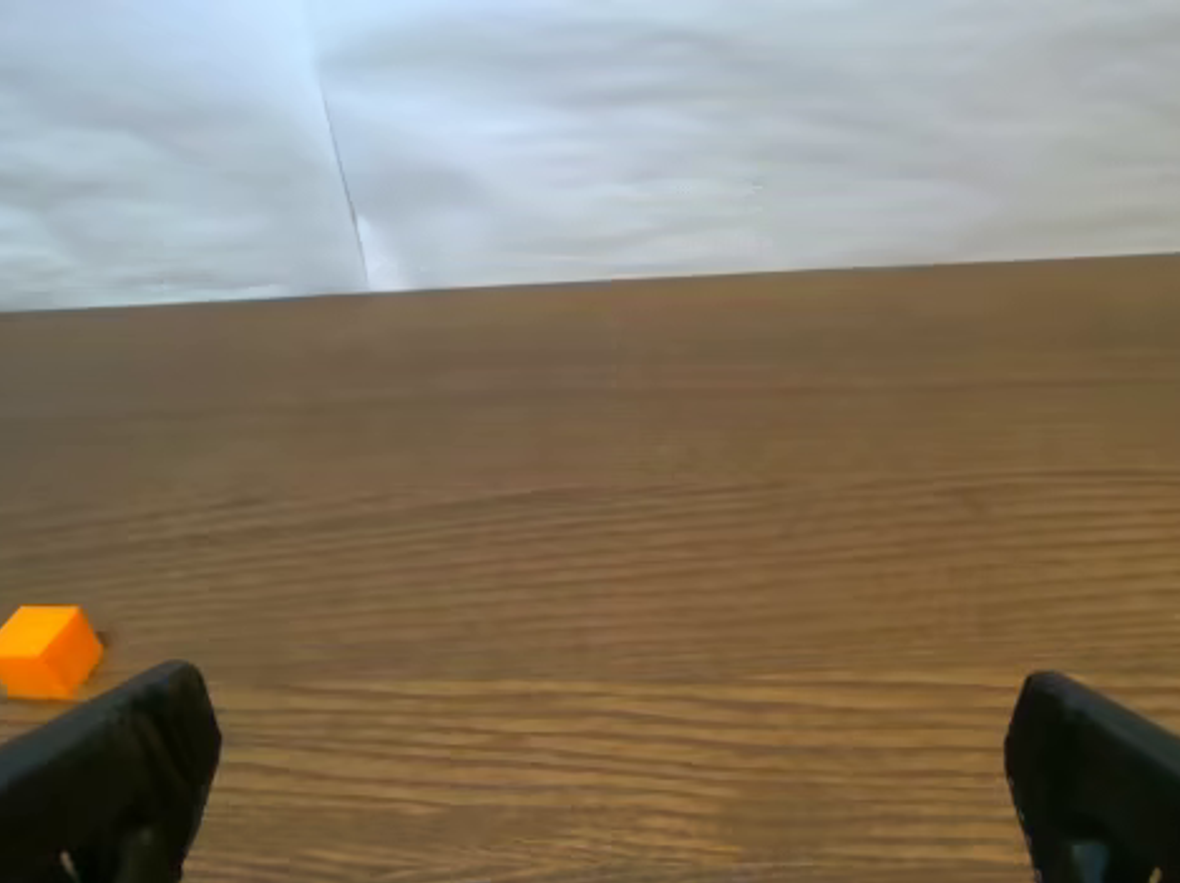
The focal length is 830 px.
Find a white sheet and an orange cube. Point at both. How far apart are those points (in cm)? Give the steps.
White sheet: at (71, 149), depth ≈ 60.0 cm
Orange cube: at (44, 650), depth ≈ 32.2 cm
Gap across the image ≈ 34.9 cm
Depth gap = 60.0 − 32.2 = 27.8 cm
Straight-line distance = √(gap across the image² + depth gap²) = √(34.9² + 27.8²) = 44.6 cm
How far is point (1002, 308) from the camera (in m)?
0.550
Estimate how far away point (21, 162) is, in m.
0.607
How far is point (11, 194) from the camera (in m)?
0.623
